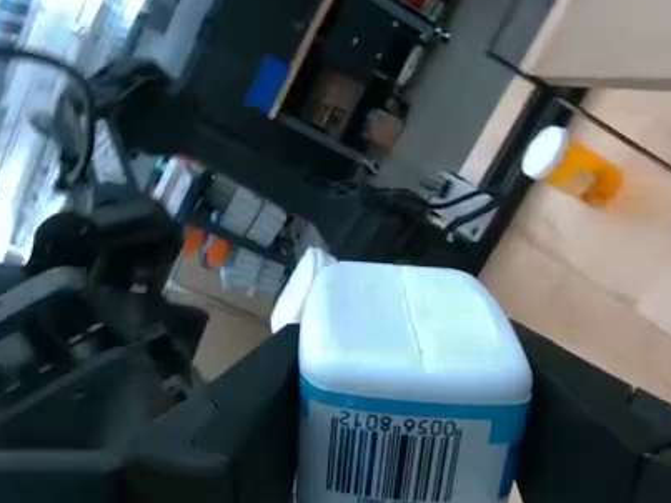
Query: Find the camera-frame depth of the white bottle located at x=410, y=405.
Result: The camera is 0.076 metres from the white bottle located at x=410, y=405.
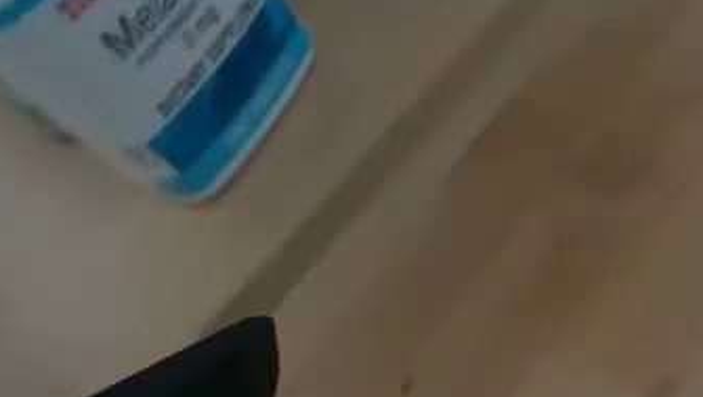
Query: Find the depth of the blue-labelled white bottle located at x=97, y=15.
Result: The camera is 0.121 metres from the blue-labelled white bottle located at x=97, y=15.
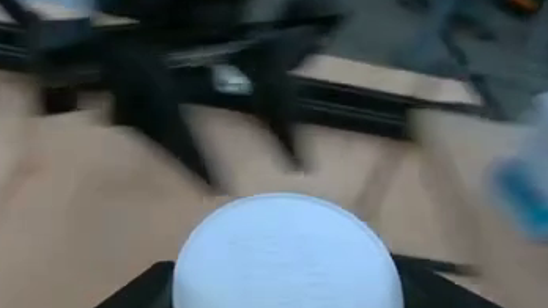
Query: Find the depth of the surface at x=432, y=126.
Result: The camera is 0.331 metres from the surface at x=432, y=126.
